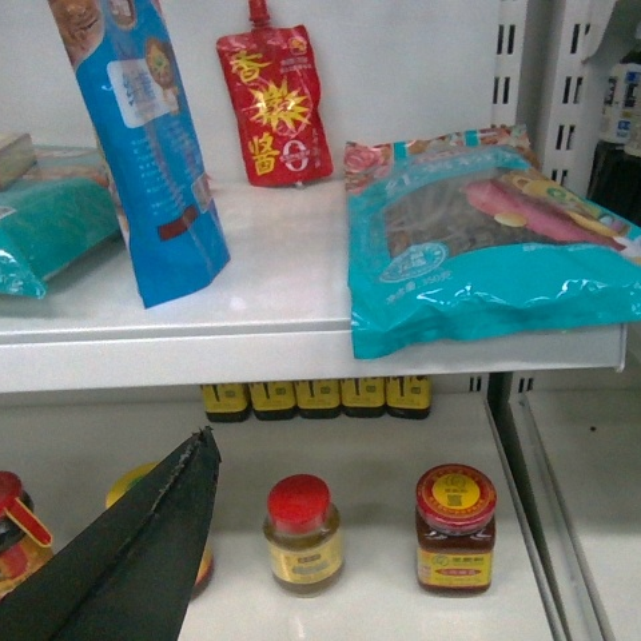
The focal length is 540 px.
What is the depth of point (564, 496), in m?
0.61
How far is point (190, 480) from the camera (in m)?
0.09
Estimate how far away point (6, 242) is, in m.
0.31
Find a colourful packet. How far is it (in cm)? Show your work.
Pixel: (269, 63)
Edges: (232, 102), (318, 81)
Size in the image = sqrt((318 - 232)^2 + (102 - 81)^2) = 89 px
Actual size: about 9.2 cm
Depth = focal length * actual size / size in the image = 540 * 9.2 / 89 = 55.8 cm
